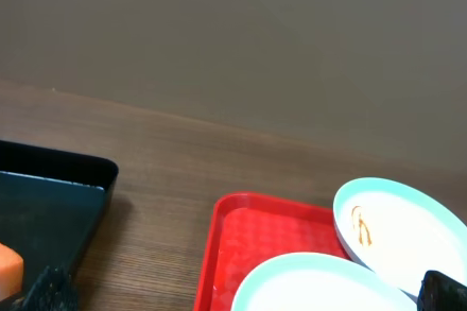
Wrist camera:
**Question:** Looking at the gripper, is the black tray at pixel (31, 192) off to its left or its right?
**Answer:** left

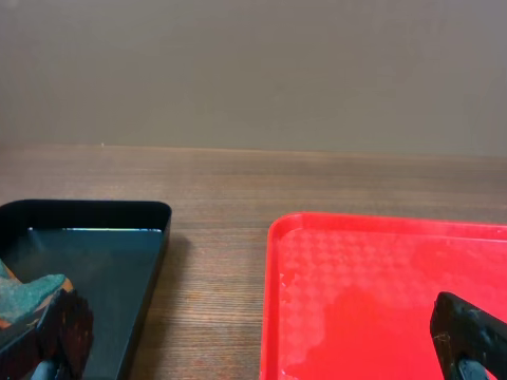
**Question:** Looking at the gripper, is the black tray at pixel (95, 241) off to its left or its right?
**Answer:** left

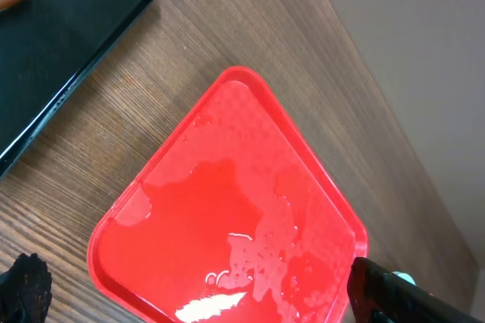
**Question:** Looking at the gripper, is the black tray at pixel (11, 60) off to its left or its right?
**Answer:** left

